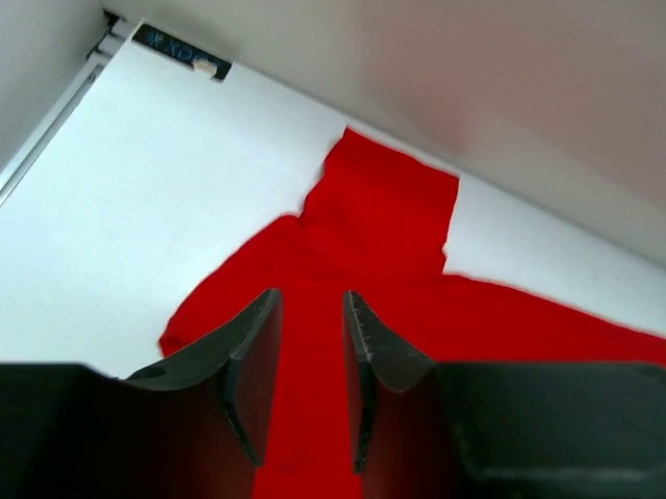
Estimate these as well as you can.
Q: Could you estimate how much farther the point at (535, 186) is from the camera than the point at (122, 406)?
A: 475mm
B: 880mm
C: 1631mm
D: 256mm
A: A: 475mm
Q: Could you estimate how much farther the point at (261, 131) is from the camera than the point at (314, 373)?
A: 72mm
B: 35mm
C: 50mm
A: A: 72mm
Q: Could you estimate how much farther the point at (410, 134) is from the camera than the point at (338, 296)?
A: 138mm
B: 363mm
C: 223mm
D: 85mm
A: D: 85mm
